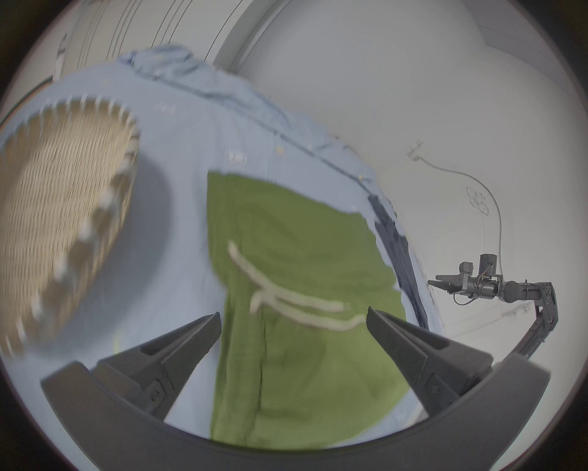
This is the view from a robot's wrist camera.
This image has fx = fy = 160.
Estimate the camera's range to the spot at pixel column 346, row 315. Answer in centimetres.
23.9 centimetres.
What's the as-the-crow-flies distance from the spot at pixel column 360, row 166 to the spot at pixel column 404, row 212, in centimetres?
56.4 centimetres.
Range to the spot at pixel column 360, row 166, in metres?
0.793 metres.
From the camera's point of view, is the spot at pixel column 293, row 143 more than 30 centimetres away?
Yes.
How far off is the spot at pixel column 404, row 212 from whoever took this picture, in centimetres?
103.8 centimetres.
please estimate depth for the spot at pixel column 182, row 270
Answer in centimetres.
14.3 centimetres.
